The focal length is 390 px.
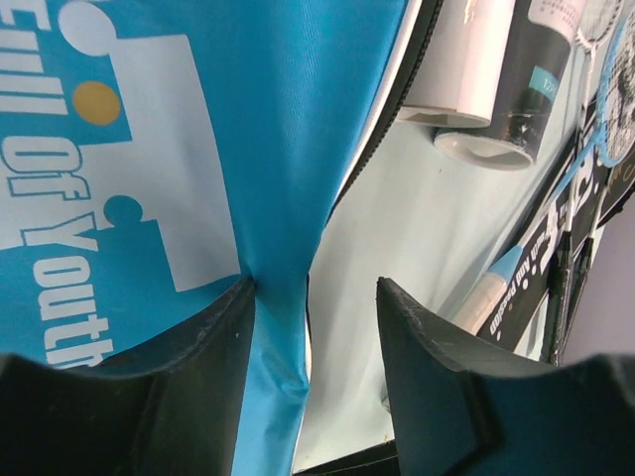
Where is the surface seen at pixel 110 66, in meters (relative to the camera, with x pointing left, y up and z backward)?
(0.068, 0.056, -0.124)

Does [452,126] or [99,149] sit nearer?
[99,149]

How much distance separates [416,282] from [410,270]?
0.62 inches

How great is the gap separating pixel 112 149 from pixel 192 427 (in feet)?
0.32

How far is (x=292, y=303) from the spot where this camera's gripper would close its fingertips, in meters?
0.02

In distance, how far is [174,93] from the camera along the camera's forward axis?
0.14 metres

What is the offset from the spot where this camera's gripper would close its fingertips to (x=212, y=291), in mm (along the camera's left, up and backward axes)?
(44, -3, -14)

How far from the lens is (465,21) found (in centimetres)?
18.6

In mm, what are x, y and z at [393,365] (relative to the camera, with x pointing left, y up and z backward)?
(-22, -38, -119)

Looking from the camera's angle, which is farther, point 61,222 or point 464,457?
point 61,222

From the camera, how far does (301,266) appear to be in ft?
0.50

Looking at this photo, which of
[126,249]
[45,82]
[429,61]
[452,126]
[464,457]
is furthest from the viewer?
[452,126]

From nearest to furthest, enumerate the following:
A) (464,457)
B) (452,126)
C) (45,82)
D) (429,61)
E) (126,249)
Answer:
(464,457) < (45,82) < (126,249) < (429,61) < (452,126)

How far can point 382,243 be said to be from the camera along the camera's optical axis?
0.908 feet

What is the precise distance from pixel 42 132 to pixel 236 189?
0.06 metres

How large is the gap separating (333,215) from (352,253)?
0.110 ft

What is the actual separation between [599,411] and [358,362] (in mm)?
265

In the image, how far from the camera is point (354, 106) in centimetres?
12.8

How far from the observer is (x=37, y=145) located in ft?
0.39

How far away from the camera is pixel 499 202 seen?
0.39 m

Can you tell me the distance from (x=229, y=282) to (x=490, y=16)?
179mm

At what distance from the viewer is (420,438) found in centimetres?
8.8

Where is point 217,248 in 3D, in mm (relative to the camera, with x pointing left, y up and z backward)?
(42, -3, -159)

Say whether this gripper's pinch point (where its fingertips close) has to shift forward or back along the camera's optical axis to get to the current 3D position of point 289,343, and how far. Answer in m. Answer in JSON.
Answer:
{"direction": "forward", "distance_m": 0.022}

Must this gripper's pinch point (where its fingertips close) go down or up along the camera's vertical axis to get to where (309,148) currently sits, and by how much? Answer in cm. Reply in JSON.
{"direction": "up", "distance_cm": 5.0}

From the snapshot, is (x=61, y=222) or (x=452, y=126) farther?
(x=452, y=126)

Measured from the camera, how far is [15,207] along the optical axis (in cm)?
11.9
